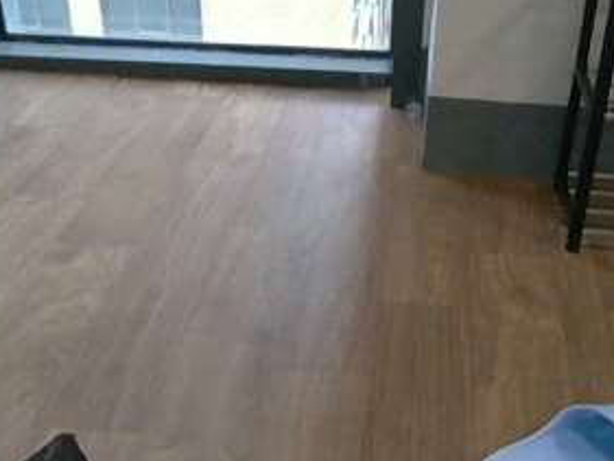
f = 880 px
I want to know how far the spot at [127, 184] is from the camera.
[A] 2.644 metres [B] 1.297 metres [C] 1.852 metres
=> B
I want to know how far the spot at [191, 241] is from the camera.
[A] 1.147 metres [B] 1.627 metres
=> A
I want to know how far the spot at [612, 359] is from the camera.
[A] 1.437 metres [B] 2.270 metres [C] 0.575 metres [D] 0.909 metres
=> D
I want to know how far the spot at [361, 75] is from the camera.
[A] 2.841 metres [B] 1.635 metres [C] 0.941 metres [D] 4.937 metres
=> B
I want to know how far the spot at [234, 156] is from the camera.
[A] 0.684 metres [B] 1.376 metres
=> B
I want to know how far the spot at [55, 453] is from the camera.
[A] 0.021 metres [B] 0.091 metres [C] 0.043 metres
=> B
